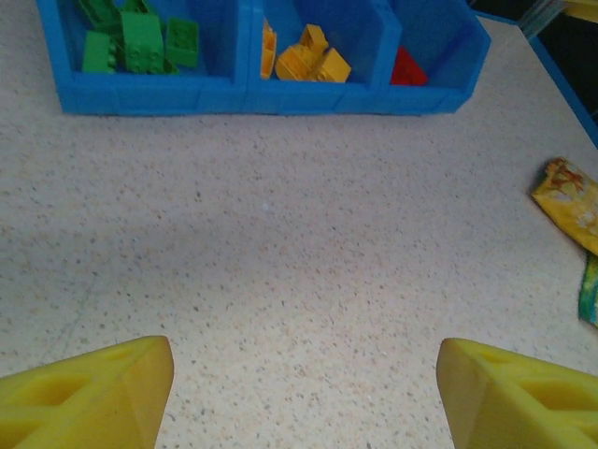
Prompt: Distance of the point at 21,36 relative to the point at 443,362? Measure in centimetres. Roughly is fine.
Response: 45

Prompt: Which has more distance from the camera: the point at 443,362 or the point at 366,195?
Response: point at 366,195

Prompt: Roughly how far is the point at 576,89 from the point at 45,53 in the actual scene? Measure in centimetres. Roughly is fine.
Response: 92

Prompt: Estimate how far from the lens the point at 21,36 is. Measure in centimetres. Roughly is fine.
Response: 34

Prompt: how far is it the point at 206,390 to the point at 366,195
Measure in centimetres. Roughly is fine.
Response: 25

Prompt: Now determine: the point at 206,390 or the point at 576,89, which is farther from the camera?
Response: point at 576,89

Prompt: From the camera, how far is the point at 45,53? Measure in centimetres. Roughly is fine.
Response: 34

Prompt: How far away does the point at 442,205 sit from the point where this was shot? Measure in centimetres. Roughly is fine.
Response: 44

